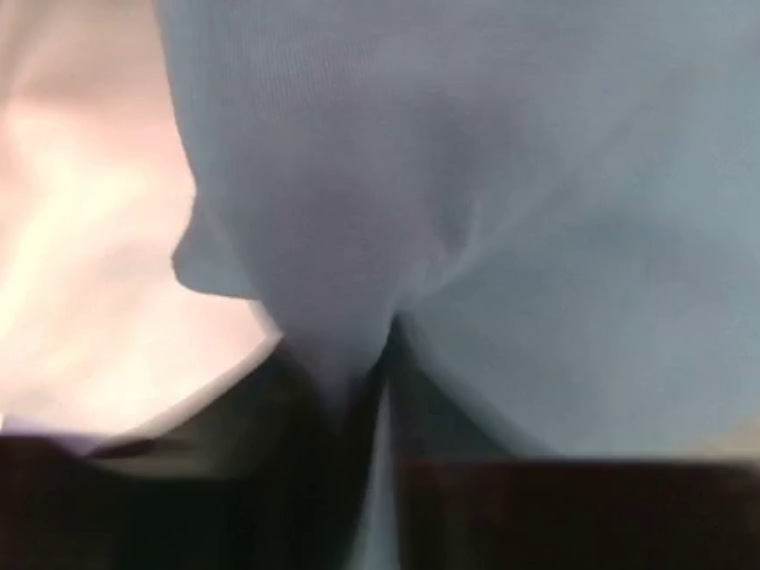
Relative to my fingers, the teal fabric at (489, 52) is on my right.
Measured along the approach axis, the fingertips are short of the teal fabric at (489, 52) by 102 mm.
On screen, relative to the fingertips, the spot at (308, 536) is lower.
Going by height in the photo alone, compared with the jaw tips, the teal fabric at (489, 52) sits higher.
